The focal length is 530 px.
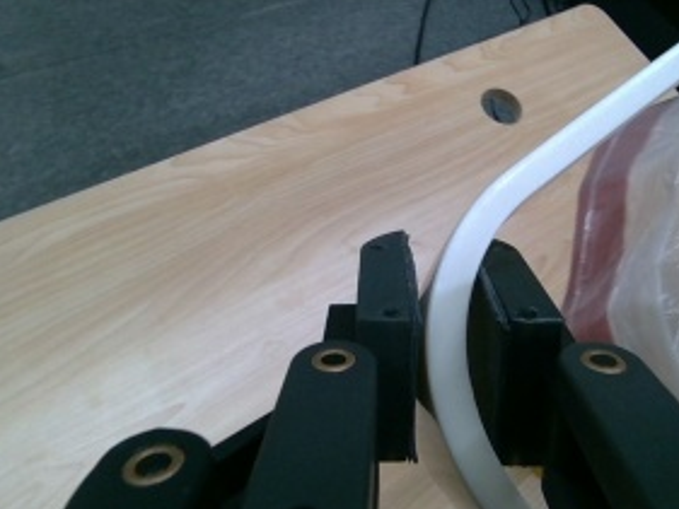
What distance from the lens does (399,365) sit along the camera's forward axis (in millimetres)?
76

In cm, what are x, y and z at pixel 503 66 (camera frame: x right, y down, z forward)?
(19.1, -21.9, 59.0)

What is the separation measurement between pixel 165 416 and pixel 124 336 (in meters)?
0.07

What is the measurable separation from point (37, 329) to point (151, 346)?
0.259 feet

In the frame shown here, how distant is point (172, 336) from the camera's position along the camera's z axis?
41.2cm

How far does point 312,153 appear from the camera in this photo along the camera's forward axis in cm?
49.9

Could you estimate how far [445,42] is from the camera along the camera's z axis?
143.9cm

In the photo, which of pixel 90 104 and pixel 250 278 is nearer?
pixel 250 278

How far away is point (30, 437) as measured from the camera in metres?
0.37

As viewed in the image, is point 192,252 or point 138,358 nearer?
point 138,358

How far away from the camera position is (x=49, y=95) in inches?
46.21

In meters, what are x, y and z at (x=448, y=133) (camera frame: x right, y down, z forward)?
(0.114, -0.126, 0.536)

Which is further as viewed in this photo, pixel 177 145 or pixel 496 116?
pixel 177 145

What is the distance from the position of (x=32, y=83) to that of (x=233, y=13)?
49.1 cm

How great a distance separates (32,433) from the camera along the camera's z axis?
37.2 cm

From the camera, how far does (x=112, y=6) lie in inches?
51.23

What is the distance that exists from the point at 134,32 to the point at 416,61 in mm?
701

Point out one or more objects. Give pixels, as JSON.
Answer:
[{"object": "white ring", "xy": [457, 309]}]
